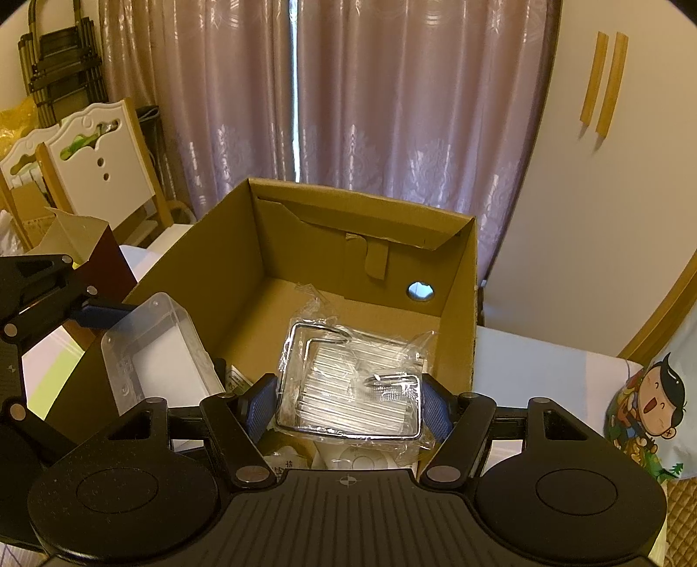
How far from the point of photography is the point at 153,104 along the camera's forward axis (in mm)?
1095

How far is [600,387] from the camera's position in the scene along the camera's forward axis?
271 millimetres

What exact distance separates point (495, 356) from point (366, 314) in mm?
141

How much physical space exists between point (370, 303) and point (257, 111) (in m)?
1.05

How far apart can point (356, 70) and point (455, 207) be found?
592mm

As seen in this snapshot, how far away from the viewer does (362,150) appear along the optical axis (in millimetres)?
1056

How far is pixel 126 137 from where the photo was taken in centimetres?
73.6

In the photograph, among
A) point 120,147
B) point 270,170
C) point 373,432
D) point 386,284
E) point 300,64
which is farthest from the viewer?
point 270,170

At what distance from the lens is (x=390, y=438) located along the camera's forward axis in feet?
0.41

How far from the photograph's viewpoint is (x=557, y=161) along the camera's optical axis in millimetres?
629

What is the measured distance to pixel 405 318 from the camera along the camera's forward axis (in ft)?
1.09

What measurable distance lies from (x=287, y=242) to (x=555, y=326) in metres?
0.56

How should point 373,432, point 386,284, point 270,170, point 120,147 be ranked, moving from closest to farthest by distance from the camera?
point 373,432
point 386,284
point 120,147
point 270,170

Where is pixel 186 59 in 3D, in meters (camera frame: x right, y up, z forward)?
(-0.617, 0.924, 0.870)

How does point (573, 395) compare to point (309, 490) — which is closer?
point (309, 490)

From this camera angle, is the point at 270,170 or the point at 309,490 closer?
the point at 309,490

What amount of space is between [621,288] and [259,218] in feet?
1.62

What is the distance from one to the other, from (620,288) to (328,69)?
3.369 feet

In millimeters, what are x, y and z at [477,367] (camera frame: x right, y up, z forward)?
(125, -63, 296)

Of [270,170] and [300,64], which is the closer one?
[300,64]

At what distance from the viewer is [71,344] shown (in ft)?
0.94

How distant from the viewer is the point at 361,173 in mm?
1118

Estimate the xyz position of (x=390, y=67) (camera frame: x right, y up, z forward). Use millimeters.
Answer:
(134, 745, 836)
